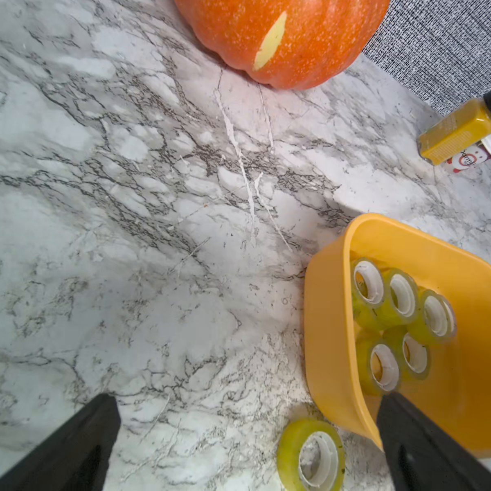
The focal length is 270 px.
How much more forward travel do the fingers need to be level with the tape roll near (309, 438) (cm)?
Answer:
5.3 centimetres
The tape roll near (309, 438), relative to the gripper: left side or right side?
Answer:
right
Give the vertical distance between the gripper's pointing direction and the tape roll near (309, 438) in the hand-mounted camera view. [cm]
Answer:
down by 10.8 centimetres
